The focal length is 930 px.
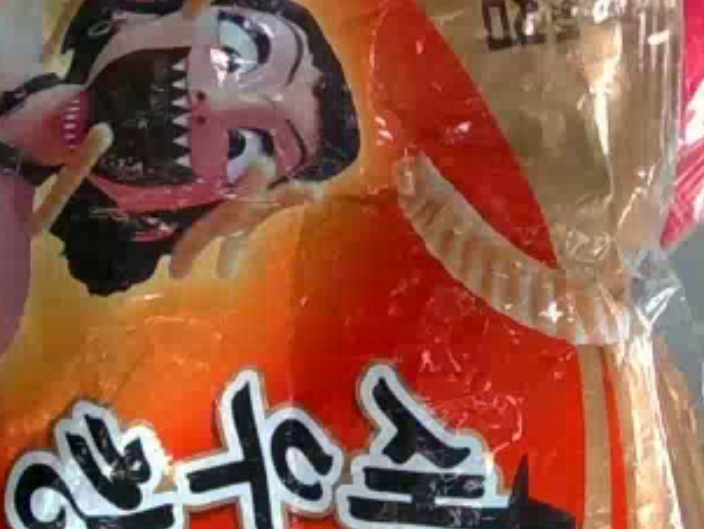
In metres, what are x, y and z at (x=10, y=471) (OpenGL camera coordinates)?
(-0.057, -0.035, -0.150)

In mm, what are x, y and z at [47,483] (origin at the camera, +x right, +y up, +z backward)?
(-50, -36, -149)

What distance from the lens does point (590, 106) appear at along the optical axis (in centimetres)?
15.4

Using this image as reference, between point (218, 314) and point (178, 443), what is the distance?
0.85 inches

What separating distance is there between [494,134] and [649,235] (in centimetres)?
2.9

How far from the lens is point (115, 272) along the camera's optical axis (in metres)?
0.152

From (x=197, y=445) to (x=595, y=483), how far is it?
6.1 centimetres

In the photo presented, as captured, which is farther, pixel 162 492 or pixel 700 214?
pixel 700 214

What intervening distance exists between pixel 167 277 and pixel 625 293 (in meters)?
0.073

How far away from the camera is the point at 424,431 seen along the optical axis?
146 mm

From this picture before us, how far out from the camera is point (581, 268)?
0.499 ft

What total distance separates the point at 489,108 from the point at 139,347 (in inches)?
2.78

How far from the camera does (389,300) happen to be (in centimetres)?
15.1

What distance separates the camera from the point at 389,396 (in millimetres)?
147

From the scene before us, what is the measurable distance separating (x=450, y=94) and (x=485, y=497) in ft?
0.215

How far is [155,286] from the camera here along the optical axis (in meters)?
0.152

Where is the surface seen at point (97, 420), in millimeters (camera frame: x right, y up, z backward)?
(-41, -25, -148)

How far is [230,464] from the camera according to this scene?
148mm

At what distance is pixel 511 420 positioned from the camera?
147mm

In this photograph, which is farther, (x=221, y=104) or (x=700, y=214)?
(x=700, y=214)
